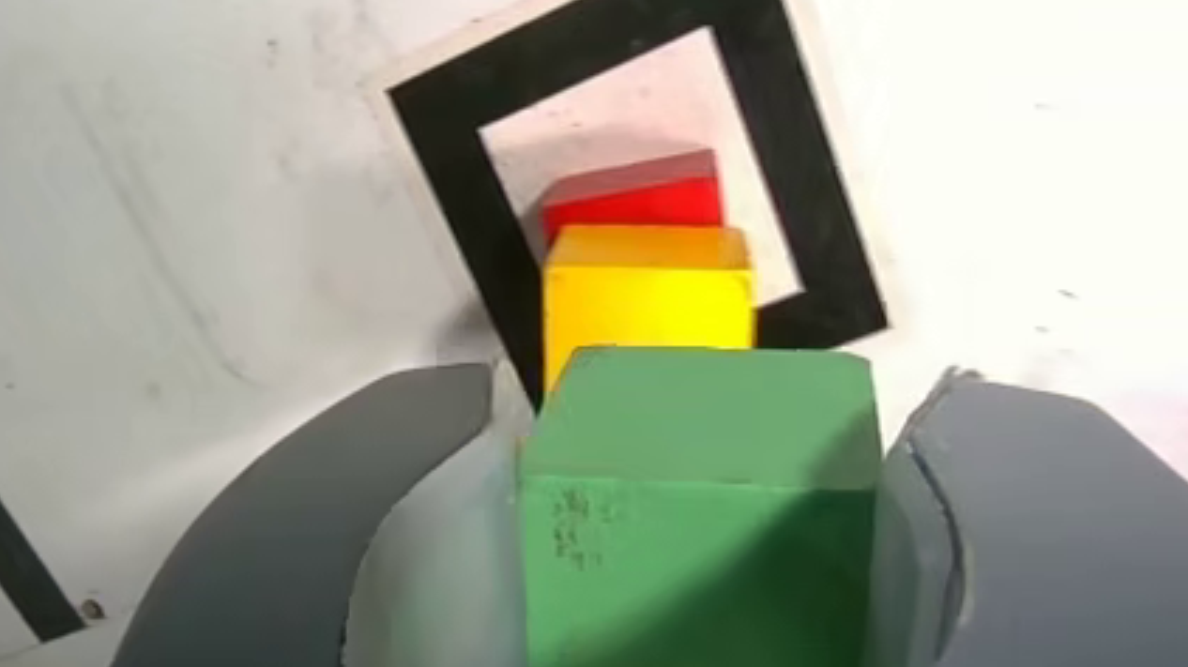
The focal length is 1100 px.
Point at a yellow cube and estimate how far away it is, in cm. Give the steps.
Position in the image: (623, 285)
Edges: (544, 308), (753, 308)
Span in pixels = 753 − 544 = 209 px
True span ≈ 4.0 cm
Distance = focal length × true span ÷ span in pixels = 1100 × 4.0 ÷ 209 = 21.1 cm
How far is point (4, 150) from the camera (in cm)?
29.8
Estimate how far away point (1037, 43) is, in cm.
25.5
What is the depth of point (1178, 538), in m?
0.077
